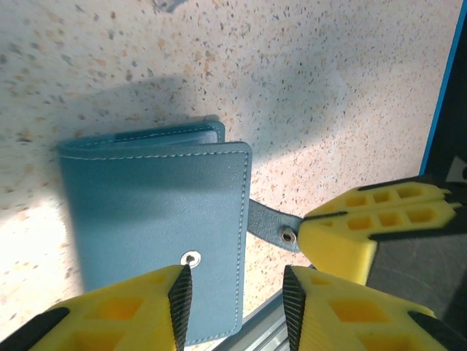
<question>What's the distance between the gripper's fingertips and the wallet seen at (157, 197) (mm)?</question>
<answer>45</answer>
